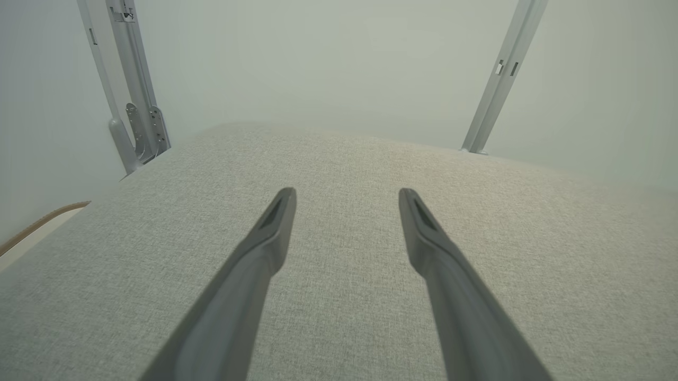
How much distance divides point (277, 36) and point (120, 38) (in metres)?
0.416

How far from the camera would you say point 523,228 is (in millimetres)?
271

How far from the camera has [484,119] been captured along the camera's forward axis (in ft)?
2.350

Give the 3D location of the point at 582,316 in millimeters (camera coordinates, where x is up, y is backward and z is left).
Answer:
(-105, -195, -193)

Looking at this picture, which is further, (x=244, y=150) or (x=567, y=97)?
(x=567, y=97)

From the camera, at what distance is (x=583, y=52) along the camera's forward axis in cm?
59.0

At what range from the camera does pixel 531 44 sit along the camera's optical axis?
59.1cm

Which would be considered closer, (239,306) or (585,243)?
(239,306)

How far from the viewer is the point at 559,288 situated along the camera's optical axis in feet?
0.705

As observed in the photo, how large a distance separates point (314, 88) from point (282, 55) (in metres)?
0.112

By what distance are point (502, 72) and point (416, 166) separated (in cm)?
48.3

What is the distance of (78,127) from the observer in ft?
1.859

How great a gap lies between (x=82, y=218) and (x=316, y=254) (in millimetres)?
227

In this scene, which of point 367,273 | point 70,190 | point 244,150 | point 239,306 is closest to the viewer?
point 239,306

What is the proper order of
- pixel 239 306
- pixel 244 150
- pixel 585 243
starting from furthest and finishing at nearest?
pixel 244 150 > pixel 585 243 > pixel 239 306

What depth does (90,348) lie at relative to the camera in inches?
5.93

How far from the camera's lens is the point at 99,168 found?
2.122 ft

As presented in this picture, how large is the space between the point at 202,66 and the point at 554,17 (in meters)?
0.864

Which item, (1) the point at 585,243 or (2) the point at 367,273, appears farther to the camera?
(1) the point at 585,243

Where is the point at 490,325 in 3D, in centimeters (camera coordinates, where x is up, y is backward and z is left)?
(-3.3, -6.0, -3.6)

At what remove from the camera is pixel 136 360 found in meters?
0.149

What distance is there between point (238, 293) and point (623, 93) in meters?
1.011

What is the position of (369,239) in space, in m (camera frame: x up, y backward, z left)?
(-0.052, -0.240, -0.029)
